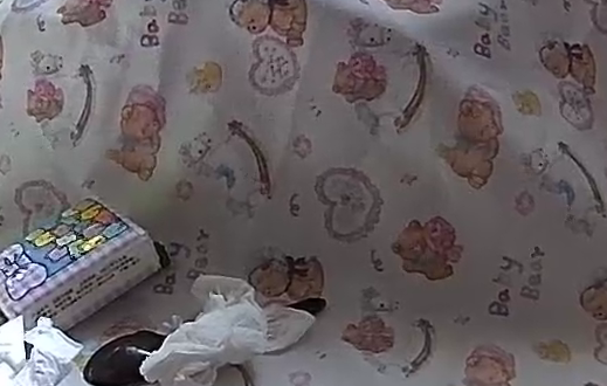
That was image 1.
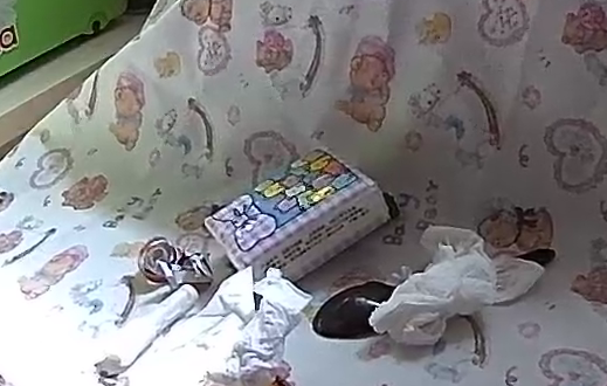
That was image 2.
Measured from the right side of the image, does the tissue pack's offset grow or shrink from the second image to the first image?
grow
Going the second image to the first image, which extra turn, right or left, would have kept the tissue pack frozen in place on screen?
left
